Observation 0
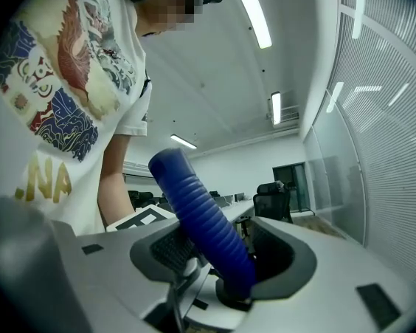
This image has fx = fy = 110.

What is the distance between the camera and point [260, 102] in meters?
2.86 m
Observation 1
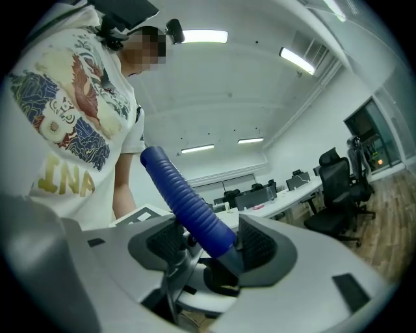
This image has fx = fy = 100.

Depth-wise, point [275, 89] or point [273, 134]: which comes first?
Point [275, 89]
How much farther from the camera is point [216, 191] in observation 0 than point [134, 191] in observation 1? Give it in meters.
2.13 m
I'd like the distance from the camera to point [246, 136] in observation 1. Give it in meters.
4.51 m
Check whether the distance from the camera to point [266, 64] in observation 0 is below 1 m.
No
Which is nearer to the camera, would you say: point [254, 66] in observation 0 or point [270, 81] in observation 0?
Point [254, 66] in observation 0
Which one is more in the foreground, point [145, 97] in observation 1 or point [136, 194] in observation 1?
Point [145, 97] in observation 1
